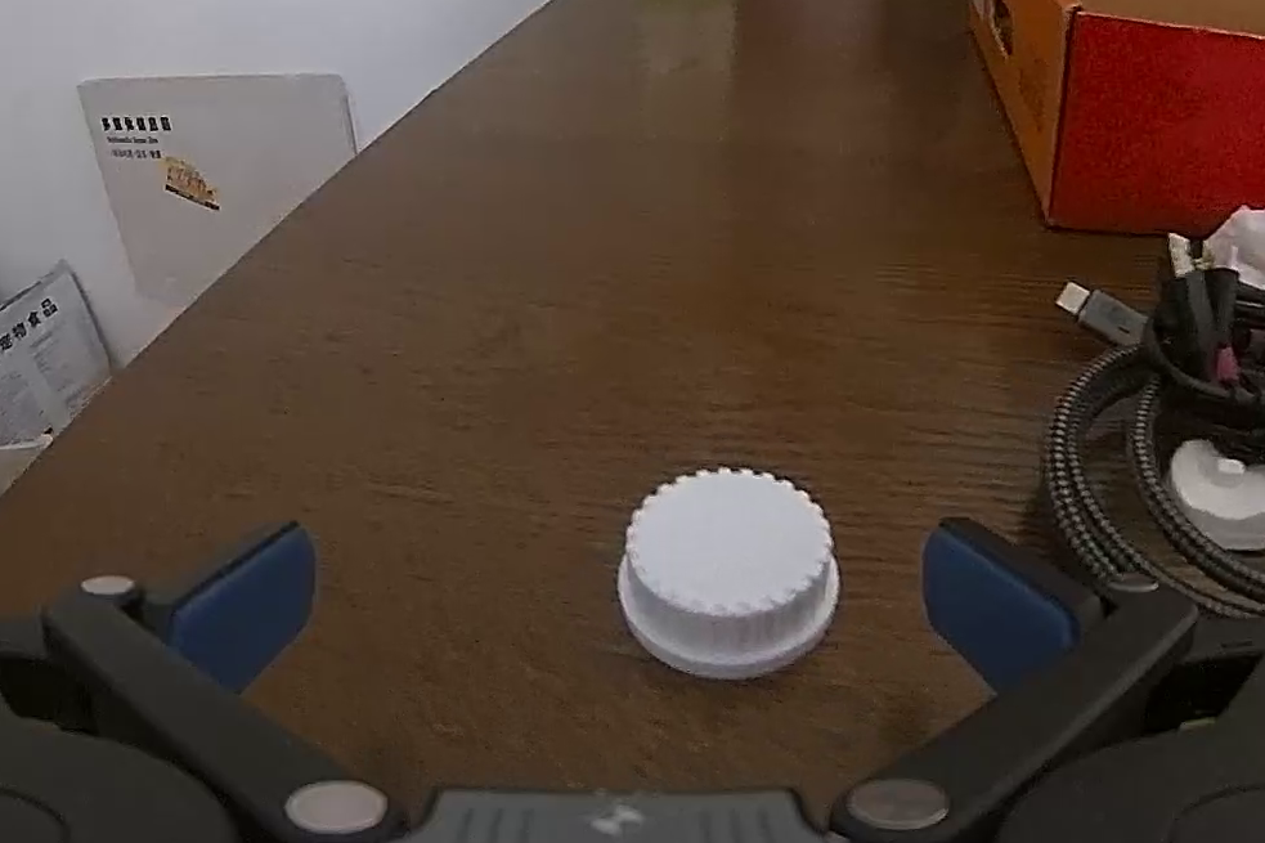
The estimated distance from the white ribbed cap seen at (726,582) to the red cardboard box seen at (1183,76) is 20.7 centimeters.
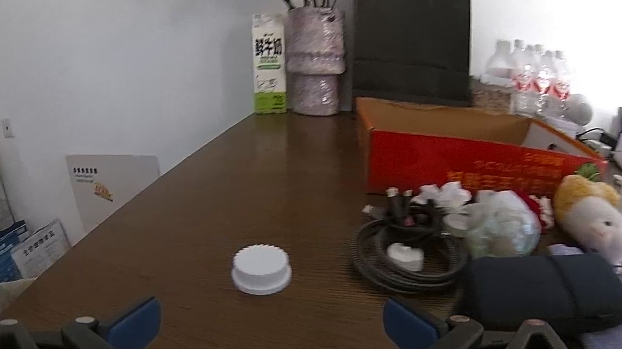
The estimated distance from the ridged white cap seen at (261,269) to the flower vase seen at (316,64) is 58.5 centimeters.
